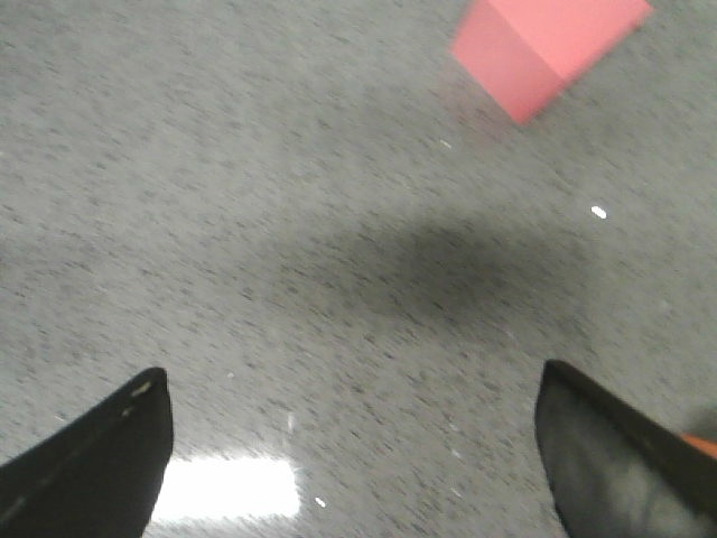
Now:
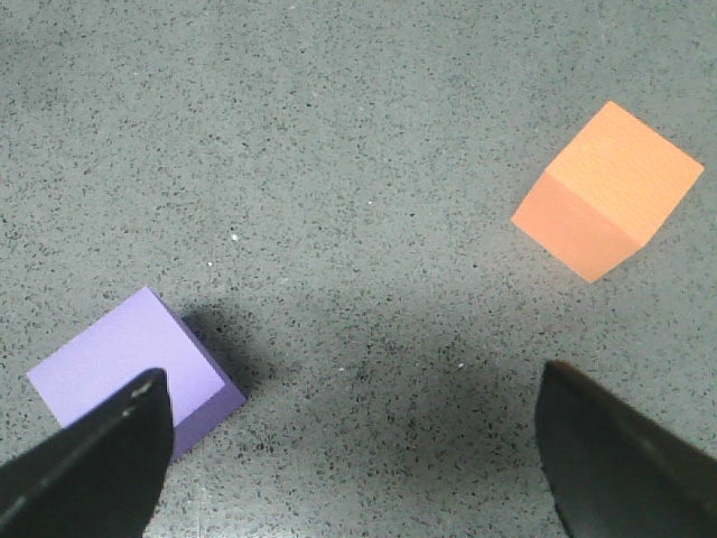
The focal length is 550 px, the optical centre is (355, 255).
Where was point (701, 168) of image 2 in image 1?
out of view
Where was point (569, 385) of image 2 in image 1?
on the gripper
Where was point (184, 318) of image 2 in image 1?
out of view
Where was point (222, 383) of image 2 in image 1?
out of view
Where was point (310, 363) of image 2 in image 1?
out of view
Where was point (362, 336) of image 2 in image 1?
out of view
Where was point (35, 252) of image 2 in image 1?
out of view
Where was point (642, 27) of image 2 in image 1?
out of view
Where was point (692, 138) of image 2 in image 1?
out of view
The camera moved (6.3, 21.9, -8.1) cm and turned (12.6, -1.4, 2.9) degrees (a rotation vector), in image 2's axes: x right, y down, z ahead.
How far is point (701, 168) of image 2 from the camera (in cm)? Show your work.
Match in image 1: out of view, so can't triangulate
Estimated depth ≈ 28.4 cm
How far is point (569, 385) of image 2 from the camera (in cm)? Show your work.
Match in image 1: it moves with the camera, so can't triangulate
Estimated depth ≈ 10.3 cm
